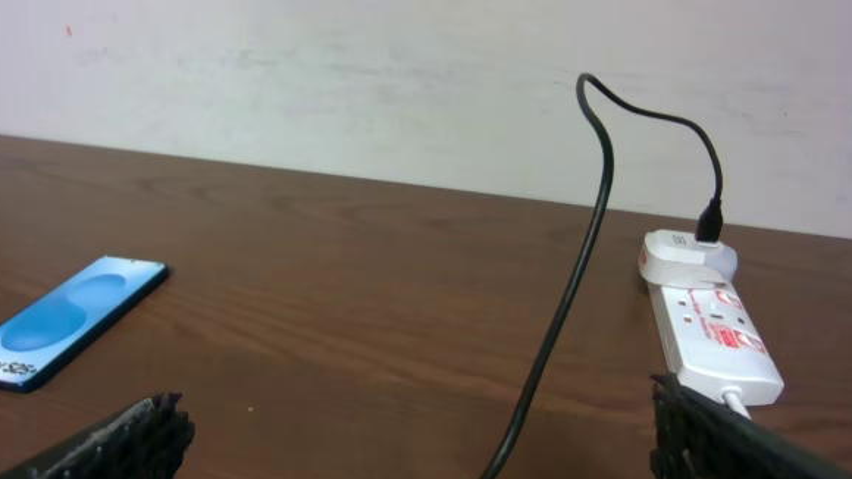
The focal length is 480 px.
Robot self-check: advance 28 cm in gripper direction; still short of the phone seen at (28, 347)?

no

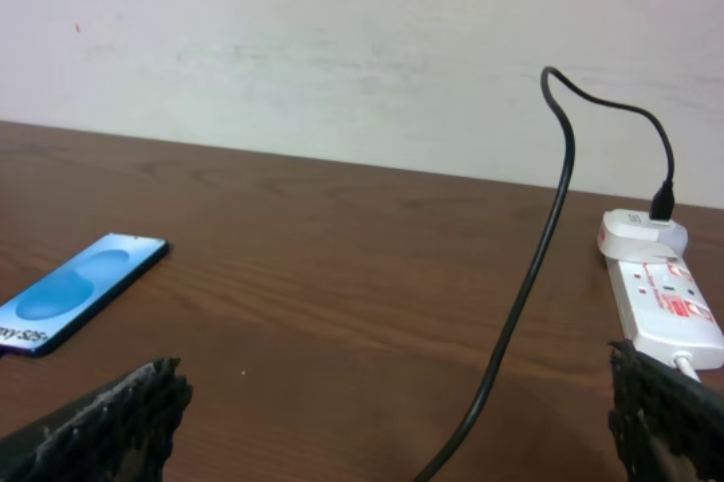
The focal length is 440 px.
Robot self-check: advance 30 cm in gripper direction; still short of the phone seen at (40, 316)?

no

